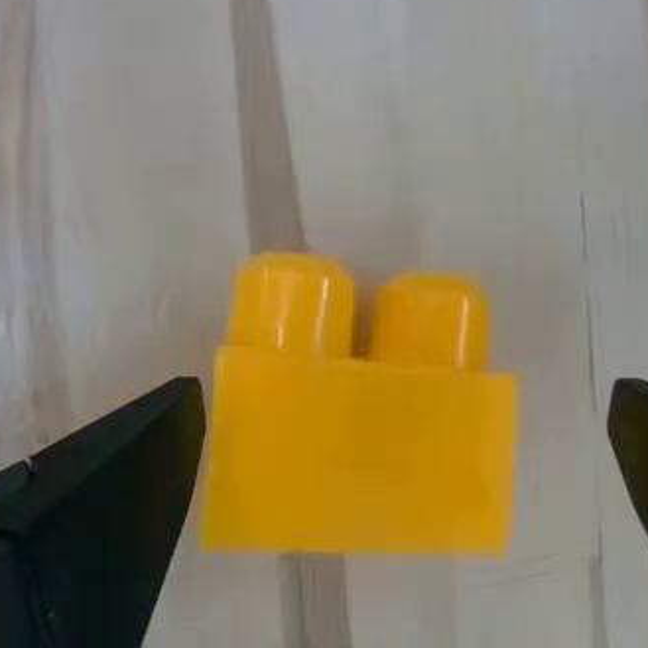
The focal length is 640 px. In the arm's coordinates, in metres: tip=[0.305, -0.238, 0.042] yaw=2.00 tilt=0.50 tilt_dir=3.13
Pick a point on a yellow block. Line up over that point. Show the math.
Yellow block: pixel (359, 418)
Where the gripper would land: (393, 405)
Offset right in the image ~ -0.007 m
Offset up in the image ~ -0.002 m
Image right, in the arm's axes = (cos(yaw), sin(yaw)) = (cos(2.00), sin(2.00)) = (-0.416, 0.909)
Image up, in the arm's axes = (-sin(yaw), cos(yaw)) = (-0.909, -0.416)
Move = offset right * image right + offset up * image up = -0.007 * (-0.416, 0.909) + (-0.002) * (-0.909, -0.416) = (0.005, -0.006) m
New position = tip + move = (0.305, -0.238) + (0.005, -0.006) = (0.310, -0.244) m
Distance to move = sqrt(0.005**2 + (-0.006)**2) = 0.008 m
Lined up before the move (within 0.02 m)? 0.008 < 0.02, so yes
